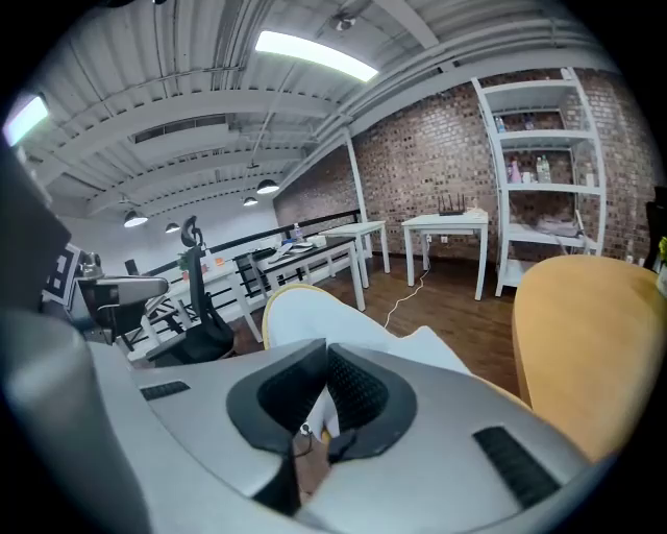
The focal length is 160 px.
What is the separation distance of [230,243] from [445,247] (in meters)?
2.939

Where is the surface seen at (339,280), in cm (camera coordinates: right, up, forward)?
(12.4, -27.2, 240.7)

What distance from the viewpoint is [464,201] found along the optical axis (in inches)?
61.27

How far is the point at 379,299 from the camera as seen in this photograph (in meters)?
1.653

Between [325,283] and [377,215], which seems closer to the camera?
[325,283]

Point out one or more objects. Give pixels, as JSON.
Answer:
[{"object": "slipper", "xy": [312, 323]}]

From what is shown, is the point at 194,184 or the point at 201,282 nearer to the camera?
the point at 201,282

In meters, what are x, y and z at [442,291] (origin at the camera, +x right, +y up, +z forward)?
(1.183, -0.310, 1.454)

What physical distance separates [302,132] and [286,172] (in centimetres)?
271.9

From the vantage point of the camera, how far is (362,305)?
152.2 centimetres

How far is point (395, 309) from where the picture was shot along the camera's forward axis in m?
1.438

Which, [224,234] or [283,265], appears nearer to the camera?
[283,265]

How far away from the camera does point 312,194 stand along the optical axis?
13.660ft

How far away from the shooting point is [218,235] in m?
5.213

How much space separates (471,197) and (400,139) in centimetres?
129.0

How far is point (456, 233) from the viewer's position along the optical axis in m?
1.200

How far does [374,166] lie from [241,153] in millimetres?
2892

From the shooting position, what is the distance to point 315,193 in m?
4.036
